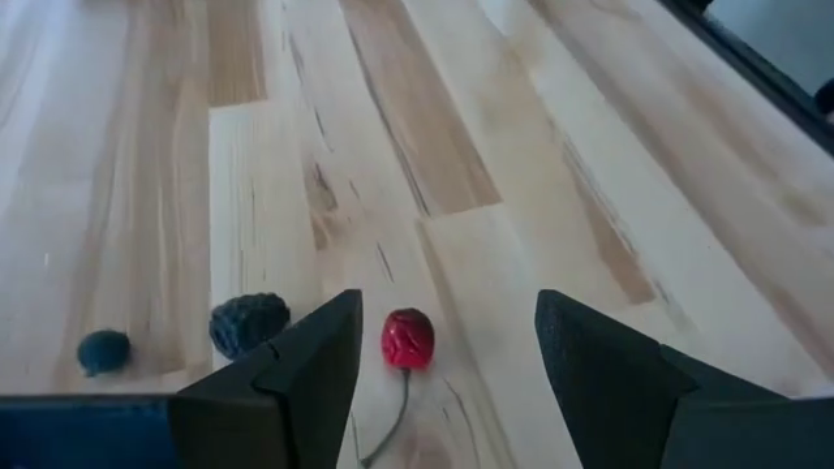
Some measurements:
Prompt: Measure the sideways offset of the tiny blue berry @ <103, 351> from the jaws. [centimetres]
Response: left: 12.0

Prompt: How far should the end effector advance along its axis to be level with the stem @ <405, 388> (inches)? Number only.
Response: 1.1

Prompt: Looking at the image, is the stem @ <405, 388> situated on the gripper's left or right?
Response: left

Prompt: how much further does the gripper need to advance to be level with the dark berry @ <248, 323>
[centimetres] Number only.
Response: 2.8

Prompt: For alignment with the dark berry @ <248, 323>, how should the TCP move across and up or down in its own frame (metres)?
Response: left: 0.069, down: 0.021

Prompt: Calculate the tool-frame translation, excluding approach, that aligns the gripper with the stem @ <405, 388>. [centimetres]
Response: left: 1.5, down: 4.7

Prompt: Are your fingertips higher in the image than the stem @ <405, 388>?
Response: yes

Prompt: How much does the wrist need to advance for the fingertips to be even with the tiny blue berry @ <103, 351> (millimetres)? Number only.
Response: 26

